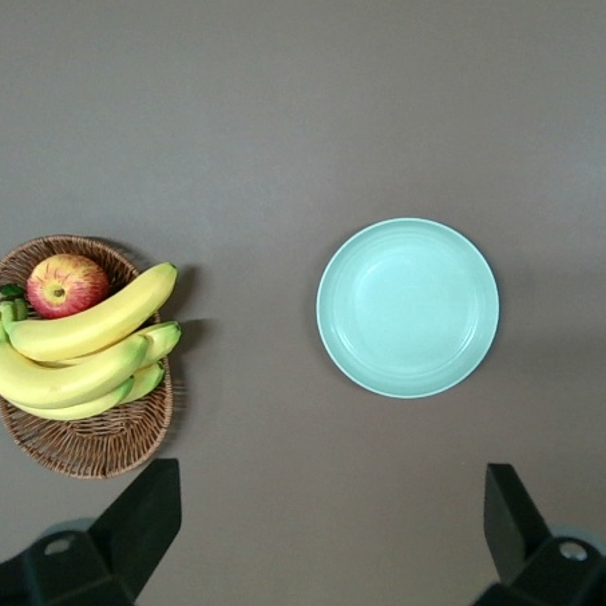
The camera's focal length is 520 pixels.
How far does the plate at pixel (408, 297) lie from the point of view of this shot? About 58.2 cm.
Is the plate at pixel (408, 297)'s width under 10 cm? no
